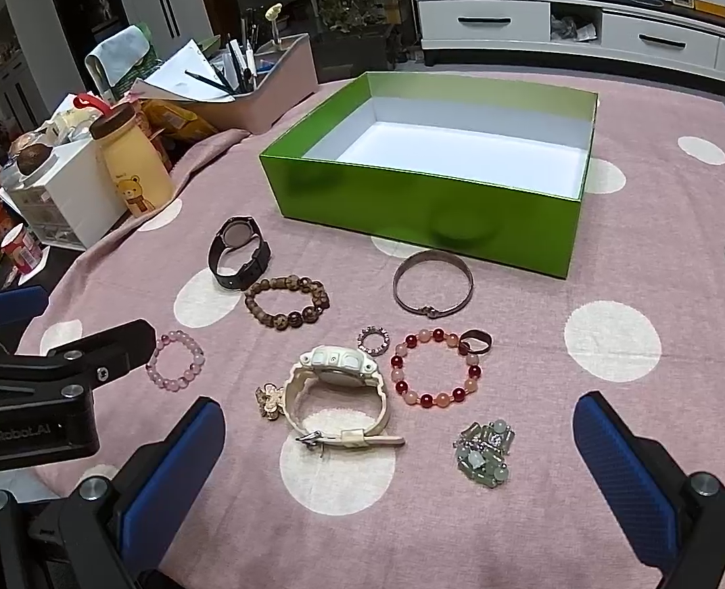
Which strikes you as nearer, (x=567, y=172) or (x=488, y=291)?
(x=488, y=291)

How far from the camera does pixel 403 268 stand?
12.93 inches

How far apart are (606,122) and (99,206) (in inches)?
26.43

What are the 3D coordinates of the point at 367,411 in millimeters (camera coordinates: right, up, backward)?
(2, -74, -257)

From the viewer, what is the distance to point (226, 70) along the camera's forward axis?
0.55 metres

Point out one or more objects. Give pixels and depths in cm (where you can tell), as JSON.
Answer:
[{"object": "green box", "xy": [427, 211], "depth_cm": 30.9}, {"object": "cream watch", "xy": [339, 390], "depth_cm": 27.1}, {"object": "pink bead bracelet", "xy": [175, 362]}]

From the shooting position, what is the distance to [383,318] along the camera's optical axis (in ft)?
0.99

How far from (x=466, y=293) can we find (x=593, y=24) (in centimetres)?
189.9

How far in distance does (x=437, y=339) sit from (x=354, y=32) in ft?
6.21

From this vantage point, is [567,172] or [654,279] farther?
[567,172]

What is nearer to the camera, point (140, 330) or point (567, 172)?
point (140, 330)

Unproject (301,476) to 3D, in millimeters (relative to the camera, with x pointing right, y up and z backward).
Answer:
(-39, -111, -236)

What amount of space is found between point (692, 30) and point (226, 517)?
7.179 ft

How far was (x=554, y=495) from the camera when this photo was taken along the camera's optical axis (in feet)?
0.64

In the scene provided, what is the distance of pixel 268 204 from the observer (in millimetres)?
433

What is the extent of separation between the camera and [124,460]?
0.858 ft

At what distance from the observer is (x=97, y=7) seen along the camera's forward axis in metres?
2.71

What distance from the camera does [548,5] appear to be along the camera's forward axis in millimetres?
1348
